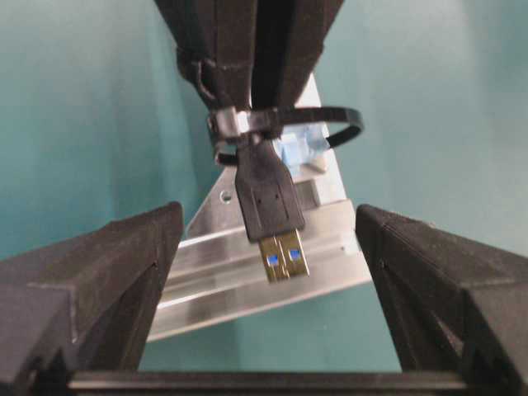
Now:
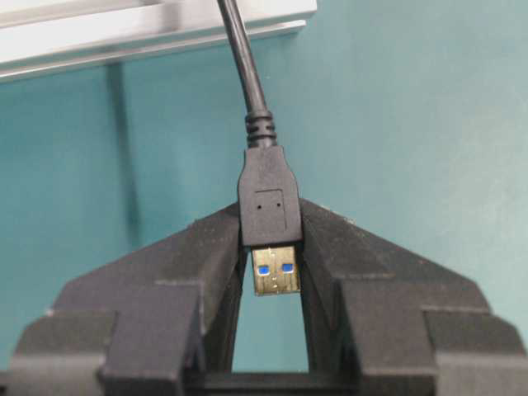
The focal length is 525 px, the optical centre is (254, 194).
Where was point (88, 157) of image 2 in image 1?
out of view
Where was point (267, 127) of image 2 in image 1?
moved
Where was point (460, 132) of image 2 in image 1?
out of view
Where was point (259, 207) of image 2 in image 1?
moved
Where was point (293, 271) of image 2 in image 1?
moved
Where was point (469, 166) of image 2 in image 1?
out of view
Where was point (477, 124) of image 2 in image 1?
out of view
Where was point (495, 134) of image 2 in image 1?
out of view
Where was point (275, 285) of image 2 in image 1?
moved
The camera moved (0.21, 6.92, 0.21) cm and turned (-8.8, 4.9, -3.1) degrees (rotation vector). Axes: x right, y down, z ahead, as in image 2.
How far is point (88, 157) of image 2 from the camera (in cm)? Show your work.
In image 1: out of view, so can't triangulate
Depth ≈ 20.6 cm
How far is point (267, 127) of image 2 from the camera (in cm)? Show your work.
In image 1: it moved, so can't triangulate
Depth ≈ 12.7 cm
